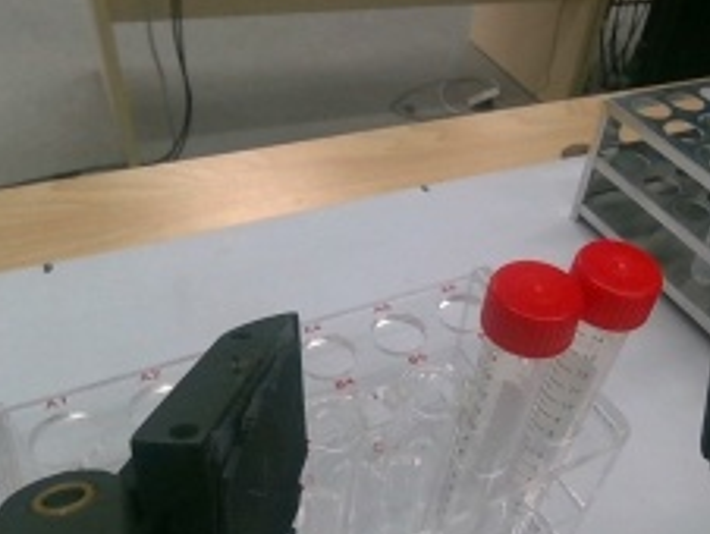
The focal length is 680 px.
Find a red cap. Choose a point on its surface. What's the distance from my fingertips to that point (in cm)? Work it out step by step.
Where the fingertips would meet: pixel (496, 364), depth ≈ 11.2 cm
Red cap: pixel (532, 306), depth ≈ 14.2 cm
Forward = object depth − fingertip depth = 14.2 − 11.2 = 3.0 cm
Right of the fingertips ≈ 1.0 cm
Down from the fingertips ≈ -1.1 cm
Total distance = √(forward² + right² + down²) = √(3.0² + 1.0² + (-1.1)²) = 3.3 cm
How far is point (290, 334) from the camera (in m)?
0.097
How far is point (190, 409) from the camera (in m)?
0.075
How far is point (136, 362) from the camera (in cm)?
28.2
